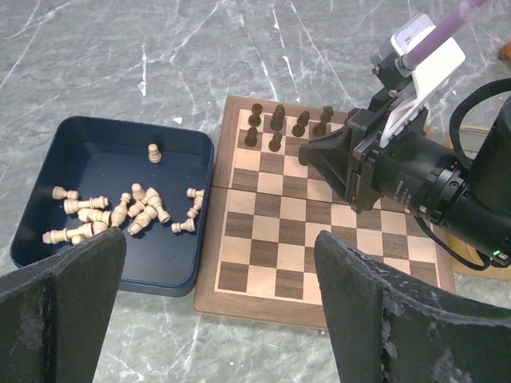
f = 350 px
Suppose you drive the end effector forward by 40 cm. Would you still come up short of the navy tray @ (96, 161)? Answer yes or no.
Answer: no
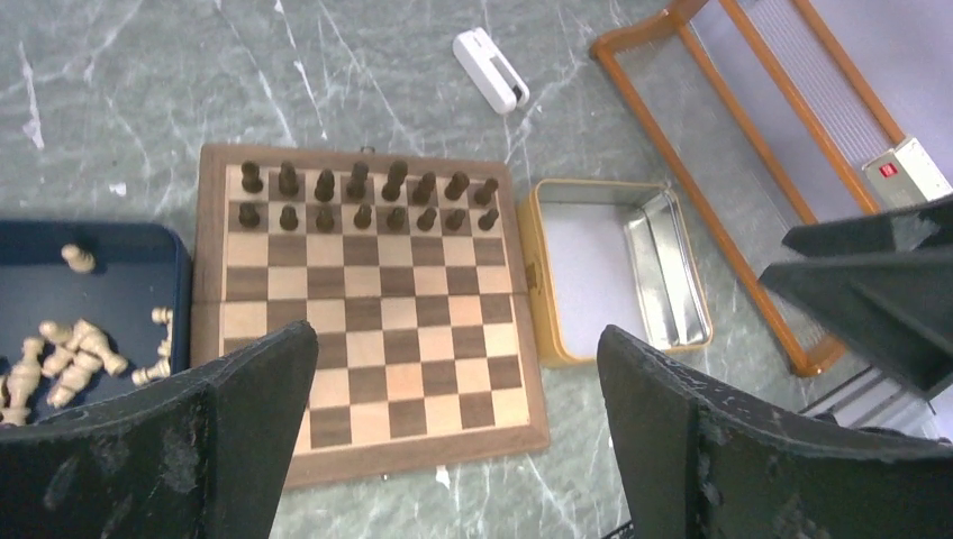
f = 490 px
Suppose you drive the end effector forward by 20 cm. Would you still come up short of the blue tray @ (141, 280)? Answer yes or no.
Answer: no
